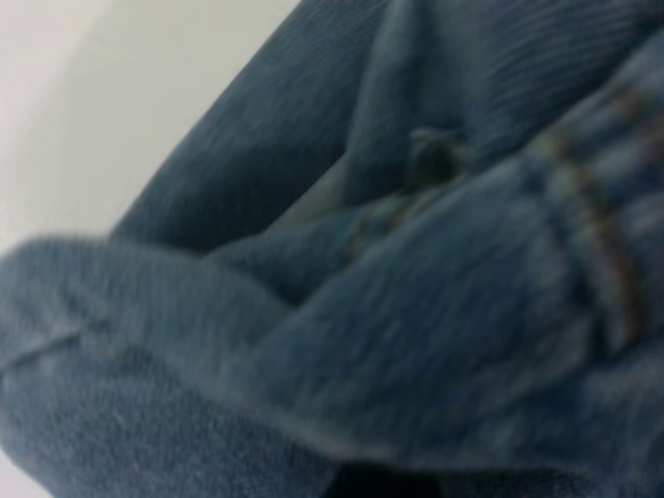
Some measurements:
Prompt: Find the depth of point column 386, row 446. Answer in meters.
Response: 0.091m

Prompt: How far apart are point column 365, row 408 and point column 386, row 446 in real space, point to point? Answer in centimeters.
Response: 0.6cm

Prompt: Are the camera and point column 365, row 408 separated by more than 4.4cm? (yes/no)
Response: yes

